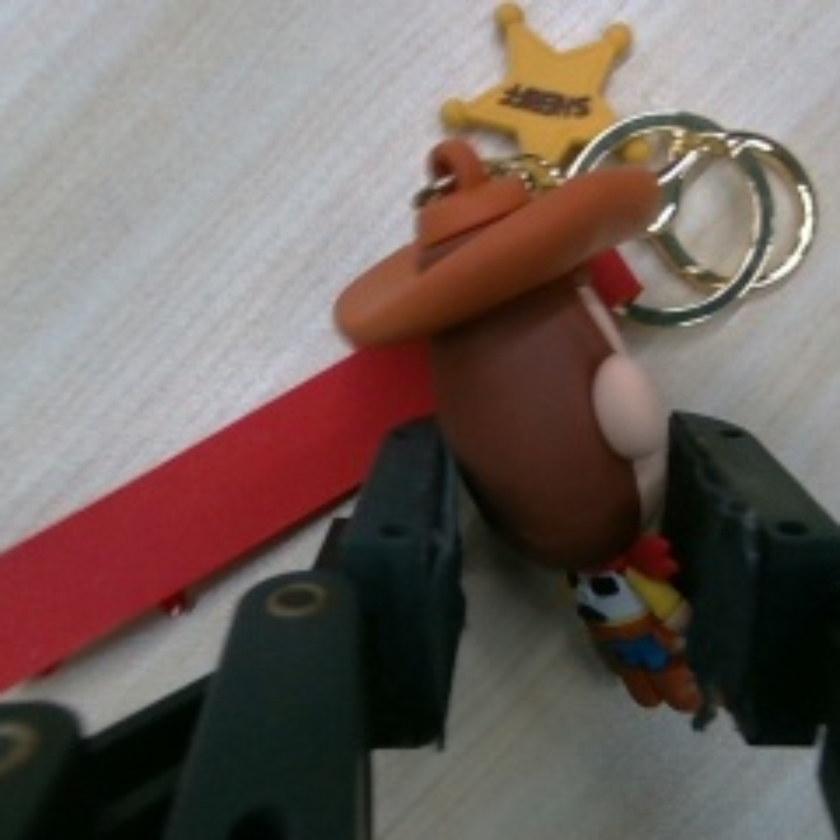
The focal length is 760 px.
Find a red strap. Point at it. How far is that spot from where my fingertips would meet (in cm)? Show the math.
Where the fingertips would meet: pixel (569, 471), depth ≈ 11.4 cm
Red strap: pixel (278, 463), depth ≈ 10.5 cm
Ahead = object depth − fingertip depth = 10.5 − 11.4 = -0.9 cm
Right of the fingertips ≈ -4.1 cm
Down from the fingertips ≈ -0.1 cm
Distance = √(ahead² + right² + down²) = √((-0.9)² + (-4.1)² + (-0.1)²) = 4.2 cm
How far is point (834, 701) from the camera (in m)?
0.069
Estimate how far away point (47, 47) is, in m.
0.112
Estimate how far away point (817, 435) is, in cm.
10.9
